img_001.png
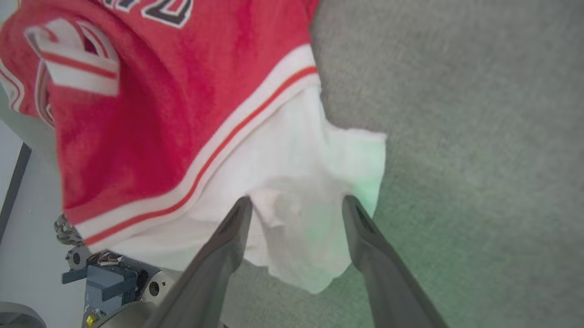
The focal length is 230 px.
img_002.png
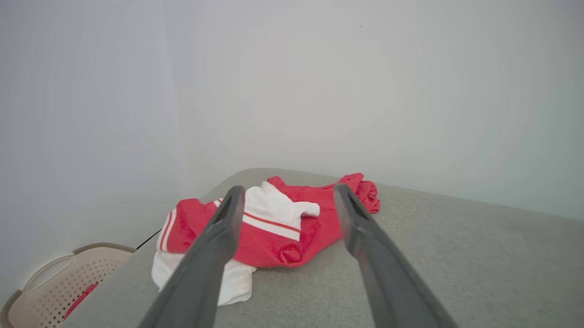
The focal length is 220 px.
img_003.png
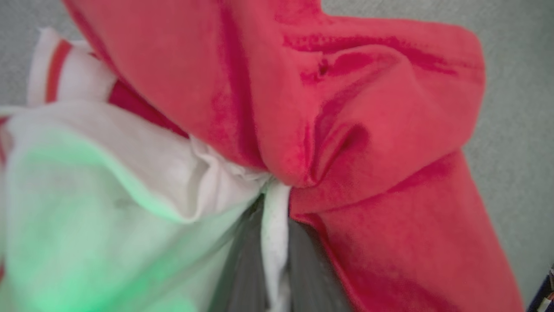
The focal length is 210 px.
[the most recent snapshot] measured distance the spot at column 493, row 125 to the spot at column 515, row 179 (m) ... 0.037
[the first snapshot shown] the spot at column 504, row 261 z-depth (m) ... 0.111
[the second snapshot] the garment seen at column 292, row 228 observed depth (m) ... 0.280
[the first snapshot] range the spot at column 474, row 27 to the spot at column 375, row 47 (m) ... 0.052
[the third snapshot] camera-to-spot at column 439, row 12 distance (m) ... 0.112
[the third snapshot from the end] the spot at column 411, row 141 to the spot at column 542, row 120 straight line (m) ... 0.064
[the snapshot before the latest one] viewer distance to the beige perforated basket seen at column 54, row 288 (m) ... 0.520
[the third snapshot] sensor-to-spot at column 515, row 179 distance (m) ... 0.122
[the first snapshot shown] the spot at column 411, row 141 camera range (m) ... 0.123
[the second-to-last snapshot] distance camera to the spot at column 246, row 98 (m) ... 0.694
